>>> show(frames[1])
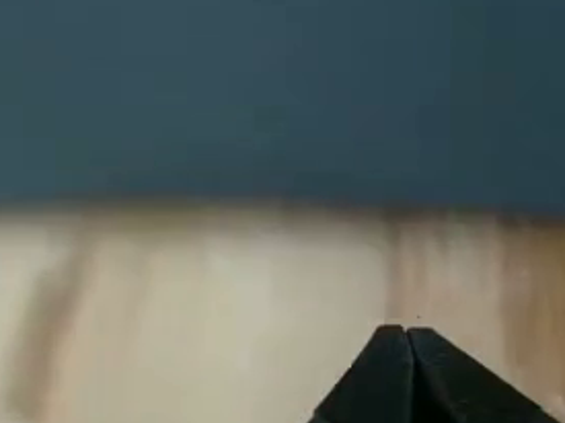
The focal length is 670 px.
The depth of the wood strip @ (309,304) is one hundred sixty-one millimetres.
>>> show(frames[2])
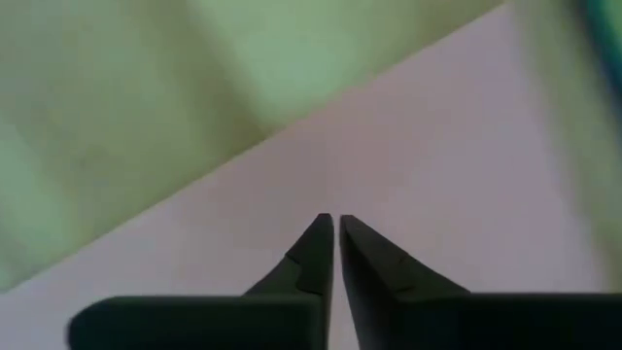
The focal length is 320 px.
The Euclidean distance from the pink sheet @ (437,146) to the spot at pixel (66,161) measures one hundred forty-seven millimetres.
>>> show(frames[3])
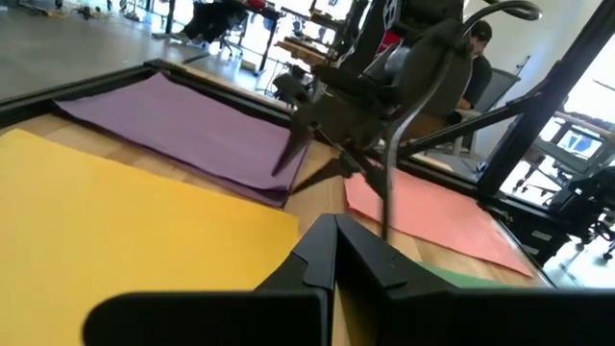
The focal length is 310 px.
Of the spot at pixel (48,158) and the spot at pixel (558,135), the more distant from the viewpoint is the spot at pixel (558,135).
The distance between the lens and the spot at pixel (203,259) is two hundred seventy-eight millimetres.
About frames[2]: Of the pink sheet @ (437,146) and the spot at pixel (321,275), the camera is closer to the spot at pixel (321,275).
